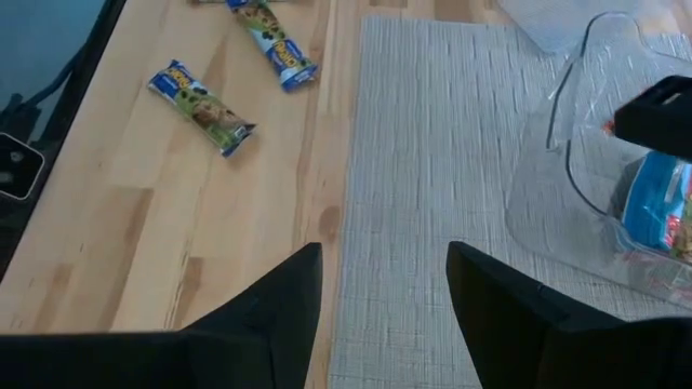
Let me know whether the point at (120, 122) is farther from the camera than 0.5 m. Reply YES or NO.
NO
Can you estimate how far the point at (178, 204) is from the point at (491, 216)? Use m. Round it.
Roughly 0.27 m
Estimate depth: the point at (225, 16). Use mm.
Roughly 386 mm
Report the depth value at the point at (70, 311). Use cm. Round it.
Roughly 26 cm
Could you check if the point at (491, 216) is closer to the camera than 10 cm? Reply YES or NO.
NO
